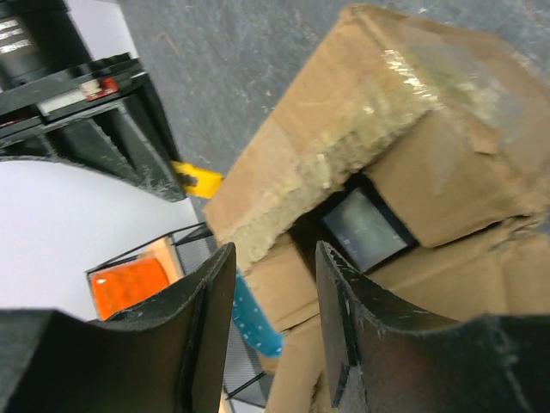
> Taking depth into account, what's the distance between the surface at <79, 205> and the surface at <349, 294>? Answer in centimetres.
That's roughly 69.8 cm.
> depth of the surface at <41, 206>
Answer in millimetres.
I'd say 618 mm.
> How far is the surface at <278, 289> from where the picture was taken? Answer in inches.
8.0 in or so.
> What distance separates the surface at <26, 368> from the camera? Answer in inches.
It's roughly 1.3 in from the lens.
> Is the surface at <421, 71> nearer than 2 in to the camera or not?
no
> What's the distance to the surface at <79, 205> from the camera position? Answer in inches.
It's about 25.7 in away.
